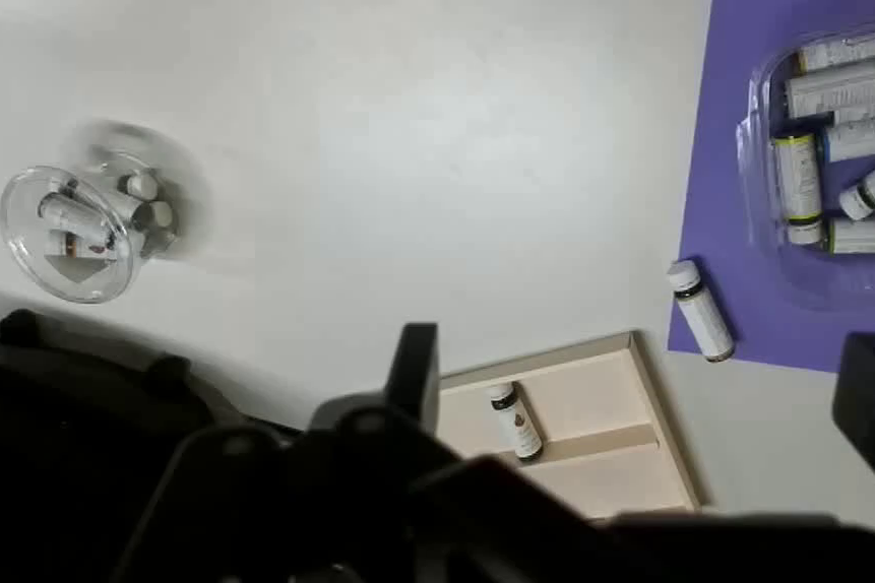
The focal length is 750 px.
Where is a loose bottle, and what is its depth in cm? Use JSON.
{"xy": [702, 312], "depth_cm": 54.6}
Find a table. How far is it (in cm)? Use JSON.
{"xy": [750, 443], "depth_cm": 60.9}
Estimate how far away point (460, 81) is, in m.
0.535
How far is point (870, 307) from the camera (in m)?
0.536
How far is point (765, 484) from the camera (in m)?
0.623
